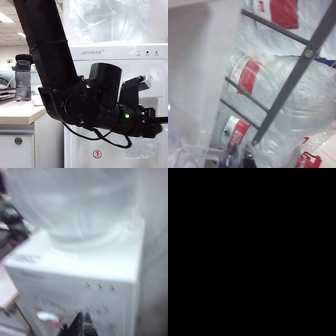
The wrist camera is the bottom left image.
Is the red-collared tap near (x=50, y=317) higher or lower than the gripper's aim point in the wrist camera, and by what distance?
(a) 11.0 inches up
(b) 11.0 inches down
Answer: (b) 11.0 inches down
Is the red-collared tap near (x=50, y=317) leftwards compared to the claw?
(a) Yes
(b) No
Answer: (a) Yes
Forward gap along the tool axis between gripper tips and the red-collared tap near (x=50, y=317)?
(a) 15.7 inches
(b) 7.8 inches
Answer: (b) 7.8 inches
